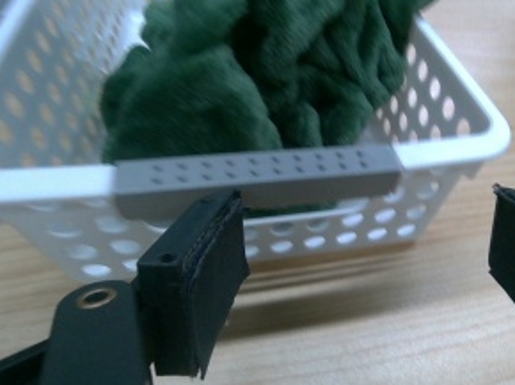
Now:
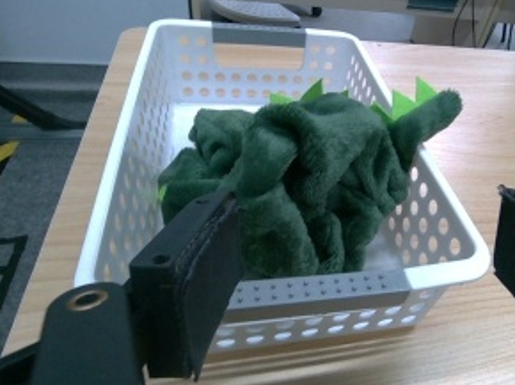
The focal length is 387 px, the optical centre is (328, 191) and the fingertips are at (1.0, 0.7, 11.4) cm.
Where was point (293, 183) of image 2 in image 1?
[248, 55]
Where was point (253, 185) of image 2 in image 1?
[184, 42]
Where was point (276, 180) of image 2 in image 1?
[217, 36]
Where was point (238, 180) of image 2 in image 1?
[169, 42]
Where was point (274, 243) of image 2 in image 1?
[221, 125]
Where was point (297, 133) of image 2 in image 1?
out of view
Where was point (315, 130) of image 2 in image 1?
out of view
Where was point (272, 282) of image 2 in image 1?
[206, 160]
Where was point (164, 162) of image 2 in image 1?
[111, 66]
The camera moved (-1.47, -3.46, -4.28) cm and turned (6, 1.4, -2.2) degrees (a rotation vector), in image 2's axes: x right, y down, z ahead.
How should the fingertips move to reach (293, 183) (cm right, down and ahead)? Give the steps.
Same point in image 1: (248, 55)
Lens distortion: small
With the camera's turn undone = (248, 55) rotated by (-6, -1.4, 2.2) degrees = (245, 95)
Disparity in y = 95 - 183 = -88 px
Pixels from centre = 95 - 191 = -96 px
Depth = (focal length * move down - pixels from centre * move ahead) / disparity = (387 * (-3.46) - (-96) * (-4.28)) / (-88) = (-1339.02 - 410.88) / (-88) = -1749.9 / (-88) = 19.9 cm
Right of the camera = (x - centre x) * depth / focal length = (293 - 328) * 19.9 / 387 = -1.8 cm
Down from the camera = (y - centre y) * depth / focal length = (183 - 191) * 19.9 / 387 = -0.4 cm
Offset = (right, down, depth) - fingertips = (-1.8, -0.4, 19.9) - (1.0, 0.7, 11.4) = (-2.8, -1.1, 8.5) cm
Between the fingers? no
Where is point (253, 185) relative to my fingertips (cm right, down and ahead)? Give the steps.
Same point in image 1: (184, 42)
Lens distortion: small
With the camera's turn undone = (184, 42) rotated by (-6, -1.4, 2.2) degrees = (183, 80)
Disparity in y = 80 - 185 = -105 px
Pixels from centre = 80 - 191 = -111 px
Depth = (focal length * move down - pixels from centre * move ahead) / disparity = (387 * (-3.46) - (-111) * (-4.28)) / (-105) = (-1339.02 - 475.08) / (-105) = -1814.1 / (-105) = 17.3 cm
Right of the camera = (x - centre x) * depth / focal length = (253 - 328) * 17.3 / 387 = -3.4 cm
Down from the camera = (y - centre y) * depth / focal length = (185 - 191) * 17.3 / 387 = -0.3 cm
Offset = (right, down, depth) - fingertips = (-3.4, -0.3, 17.3) - (1.0, 0.7, 11.4) = (-4.4, -1.0, 5.9) cm
Between the fingers? no
